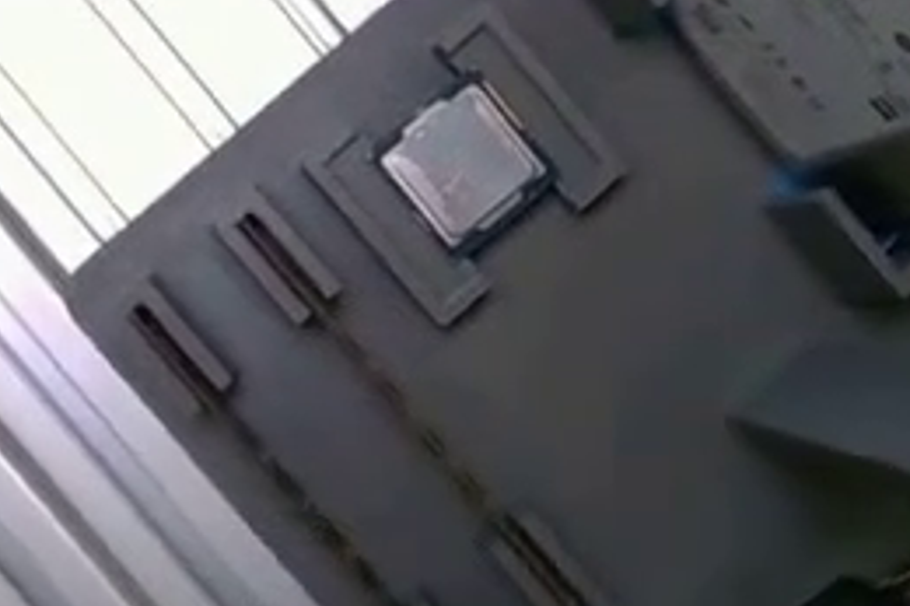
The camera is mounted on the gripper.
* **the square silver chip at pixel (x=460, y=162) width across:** 3 centimeters
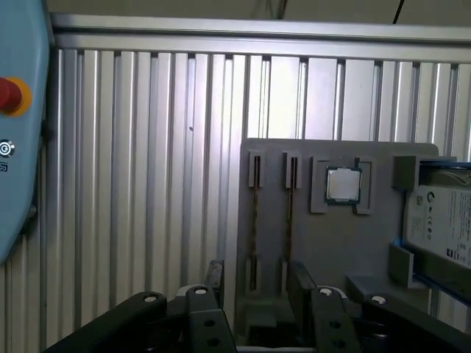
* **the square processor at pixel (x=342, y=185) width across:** 3 centimeters
